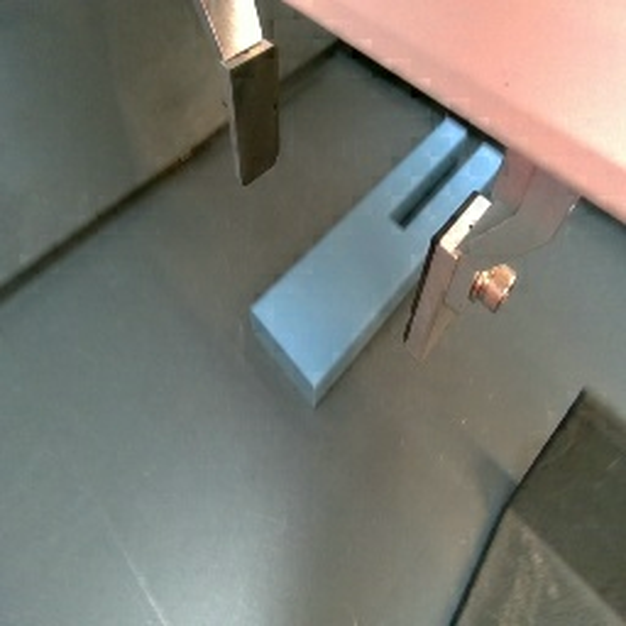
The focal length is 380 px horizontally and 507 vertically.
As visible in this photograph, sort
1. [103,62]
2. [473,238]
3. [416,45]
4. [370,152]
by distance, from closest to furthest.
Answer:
1. [416,45]
2. [473,238]
3. [103,62]
4. [370,152]

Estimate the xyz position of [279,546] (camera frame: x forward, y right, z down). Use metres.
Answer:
(0.137, -0.009, 0.062)

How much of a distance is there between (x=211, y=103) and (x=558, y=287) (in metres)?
0.20

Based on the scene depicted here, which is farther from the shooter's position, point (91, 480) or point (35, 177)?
point (35, 177)

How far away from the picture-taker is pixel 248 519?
0.14 metres

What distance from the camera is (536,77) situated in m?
0.06

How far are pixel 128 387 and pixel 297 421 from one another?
73mm

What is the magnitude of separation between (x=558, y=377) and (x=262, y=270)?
14.1 centimetres

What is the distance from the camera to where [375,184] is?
221 millimetres

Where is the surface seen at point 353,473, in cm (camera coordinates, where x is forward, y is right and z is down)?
(14.9, 1.9, 4.6)

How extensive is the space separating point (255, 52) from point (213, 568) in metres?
0.13

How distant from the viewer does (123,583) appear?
0.429ft

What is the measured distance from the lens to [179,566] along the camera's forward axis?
0.13 metres

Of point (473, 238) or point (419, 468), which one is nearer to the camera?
point (473, 238)

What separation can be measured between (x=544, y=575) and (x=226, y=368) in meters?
0.13

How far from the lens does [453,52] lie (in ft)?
0.22

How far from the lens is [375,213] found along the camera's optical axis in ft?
0.62

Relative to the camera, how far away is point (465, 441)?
155 millimetres

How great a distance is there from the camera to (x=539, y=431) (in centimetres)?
15.7

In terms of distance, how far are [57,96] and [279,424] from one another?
15.9 cm

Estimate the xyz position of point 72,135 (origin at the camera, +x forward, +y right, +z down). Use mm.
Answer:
(187, -115, -67)

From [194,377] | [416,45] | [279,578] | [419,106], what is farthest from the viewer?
[419,106]

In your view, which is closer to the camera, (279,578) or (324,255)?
(279,578)
